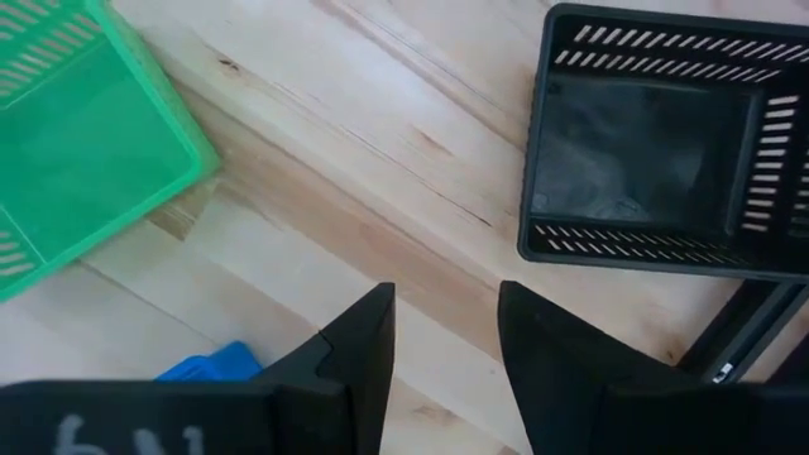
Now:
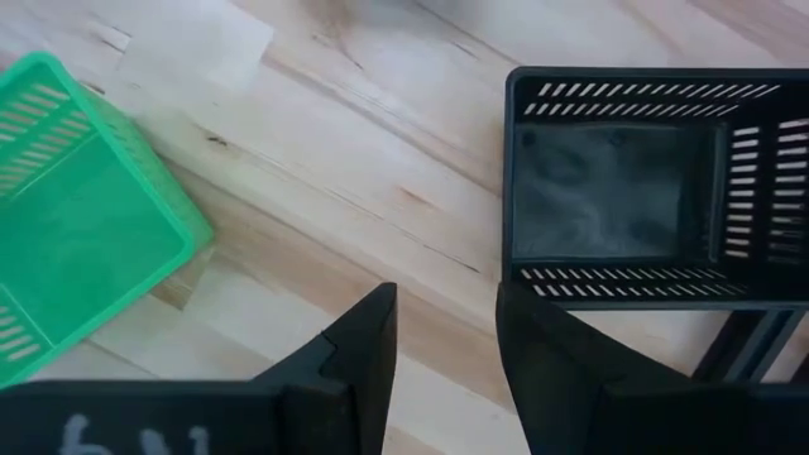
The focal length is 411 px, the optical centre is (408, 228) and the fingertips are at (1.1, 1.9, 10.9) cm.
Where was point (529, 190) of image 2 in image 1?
[553, 145]
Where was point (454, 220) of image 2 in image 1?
[470, 169]
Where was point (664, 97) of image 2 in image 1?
[705, 54]
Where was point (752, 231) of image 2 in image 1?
[774, 205]
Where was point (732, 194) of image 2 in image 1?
[758, 165]
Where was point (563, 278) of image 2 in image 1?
[577, 236]
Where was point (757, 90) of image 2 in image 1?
[804, 53]
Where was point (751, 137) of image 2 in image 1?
[787, 106]
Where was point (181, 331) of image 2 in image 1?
[181, 263]
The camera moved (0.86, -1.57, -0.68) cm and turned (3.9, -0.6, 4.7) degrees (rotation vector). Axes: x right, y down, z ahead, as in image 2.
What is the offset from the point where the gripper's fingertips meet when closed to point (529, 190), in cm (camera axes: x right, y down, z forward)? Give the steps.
In image 1: (553, 145)
Lens distortion: small
Without the rotation = (553, 145) rotated by (-3.9, 0.6, -4.7) degrees = (550, 162)
Disparity in y = 162 - 190 = -28 px
Pixels from centre = 162 - 228 = -66 px
Depth = (focal length × move down - pixels from centre × move ahead) / disparity = (411 × (-1.57) - (-66) × (-0.68)) / (-28) = (-645.27 - 44.88) / (-28) = -690.15 / (-28) = 24.6 cm
Right of the camera = (x - centre x) × depth / focal length = (529 - 408) × 24.6 / 411 = 7.2 cm
Down from the camera = (y - centre y) × depth / focal length = (190 - 228) × 24.6 / 411 = -2.3 cm
From the fingertips = (right, down, depth) - fingertips = (7.2, -2.3, 24.6) - (1.1, 1.9, 10.9) = (6.1, -4.2, 13.7) cm
Between the fingers? no
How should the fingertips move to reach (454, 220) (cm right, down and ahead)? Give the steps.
In image 1: (470, 169)
Lens distortion: small
Without the rotation = (470, 169) rotated by (-3.9, 0.6, -4.7) degrees = (470, 192)
Disparity in y = 192 - 220 = -28 px
Pixels from centre = 192 - 228 = -36 px
Depth = (focal length × move down - pixels from centre × move ahead) / disparity = (411 × (-1.57) - (-36) × (-0.68)) / (-28) = (-645.27 - 24.48) / (-28) = -669.75 / (-28) = 23.9 cm
Right of the camera = (x - centre x) × depth / focal length = (454 - 408) × 23.9 / 411 = 2.7 cm
Down from the camera = (y - centre y) × depth / focal length = (220 - 228) × 23.9 / 411 = -0.5 cm
From the fingertips = (right, down, depth) - fingertips = (2.7, -0.5, 23.9) - (1.1, 1.9, 10.9) = (1.6, -2.4, 13.0) cm
Between the fingers? no
